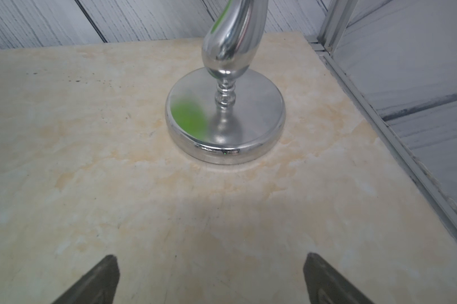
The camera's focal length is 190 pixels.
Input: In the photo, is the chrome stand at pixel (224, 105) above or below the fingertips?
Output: above
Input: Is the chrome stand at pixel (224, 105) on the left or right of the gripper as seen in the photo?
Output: right
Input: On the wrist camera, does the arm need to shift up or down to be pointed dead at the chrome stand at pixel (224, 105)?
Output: up
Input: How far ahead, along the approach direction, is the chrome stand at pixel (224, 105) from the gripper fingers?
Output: 143 mm
